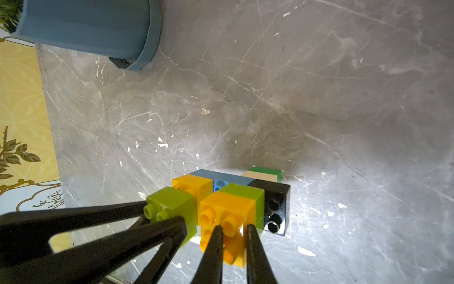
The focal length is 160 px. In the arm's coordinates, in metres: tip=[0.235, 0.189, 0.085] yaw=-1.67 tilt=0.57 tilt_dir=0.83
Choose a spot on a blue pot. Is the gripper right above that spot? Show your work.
Blue pot: pixel (114, 28)
Spot straight below the gripper: (233, 233)
Gap right in the picture ~ -0.186 m
Gap up in the picture ~ 0.163 m
Picture right, in the arm's axes = (cos(yaw), sin(yaw)) = (cos(-1.67), sin(-1.67)) = (-0.099, -0.995)
Picture up, in the arm's axes = (-sin(yaw), cos(yaw)) = (0.995, -0.099)
Move = gap right * picture right + gap up * picture up = -0.186 * (-0.099, -0.995) + 0.163 * (0.995, -0.099) = (0.181, 0.169) m
Goal = tip + move = (0.235, 0.189) + (0.181, 0.169) = (0.416, 0.358) m
Distance to move = sqrt(0.181**2 + 0.169**2) = 0.248 m
Lined up (within 0.02 m)? 0.248 >= 0.02, so no
